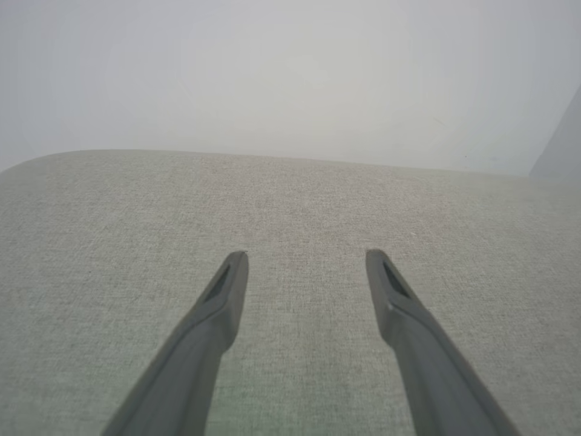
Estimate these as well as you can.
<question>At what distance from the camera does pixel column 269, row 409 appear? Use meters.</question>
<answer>0.148 meters.</answer>
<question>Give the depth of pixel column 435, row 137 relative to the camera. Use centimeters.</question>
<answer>57.5 centimeters.</answer>
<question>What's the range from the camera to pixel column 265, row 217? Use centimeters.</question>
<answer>27.1 centimeters.</answer>
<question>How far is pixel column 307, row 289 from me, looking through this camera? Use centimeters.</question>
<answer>20.5 centimeters.</answer>
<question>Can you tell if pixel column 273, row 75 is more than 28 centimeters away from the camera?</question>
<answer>Yes.</answer>
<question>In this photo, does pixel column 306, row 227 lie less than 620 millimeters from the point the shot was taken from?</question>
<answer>Yes.</answer>
